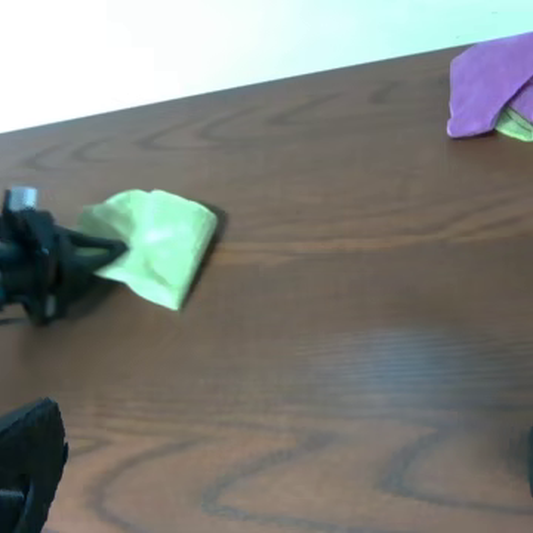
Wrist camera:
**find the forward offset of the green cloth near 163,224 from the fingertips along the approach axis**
40.5 centimeters

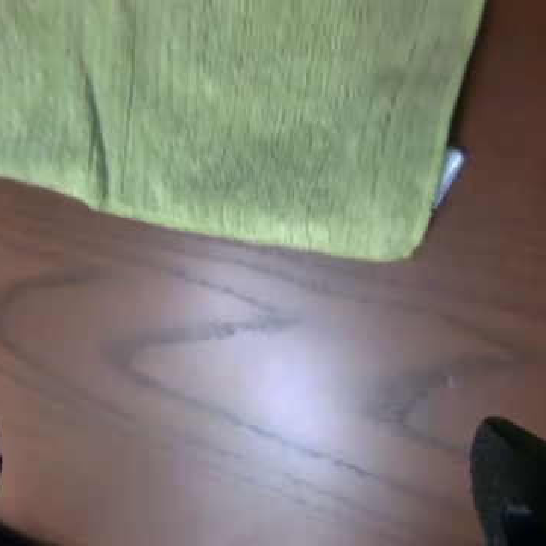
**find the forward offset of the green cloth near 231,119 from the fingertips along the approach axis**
14.3 centimeters

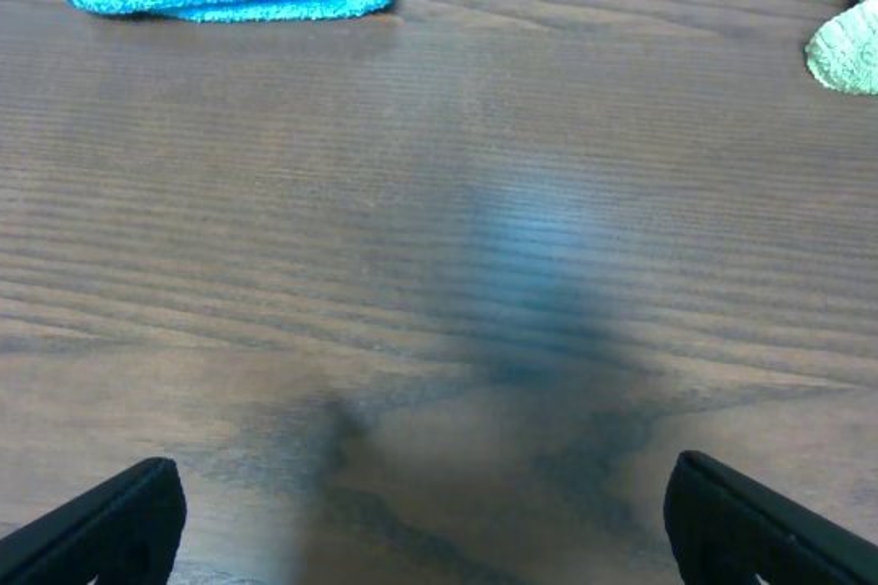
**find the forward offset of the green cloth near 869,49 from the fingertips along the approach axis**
19.3 centimeters

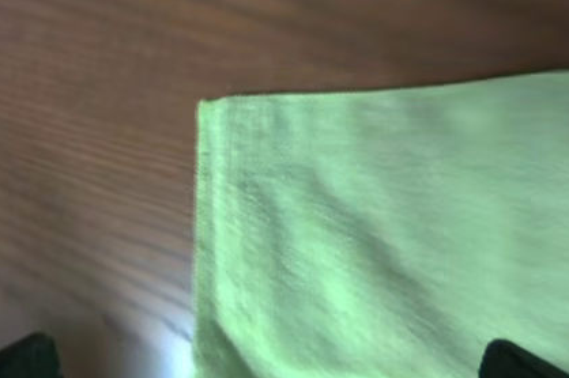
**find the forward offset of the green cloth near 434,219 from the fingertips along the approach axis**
14.0 centimeters

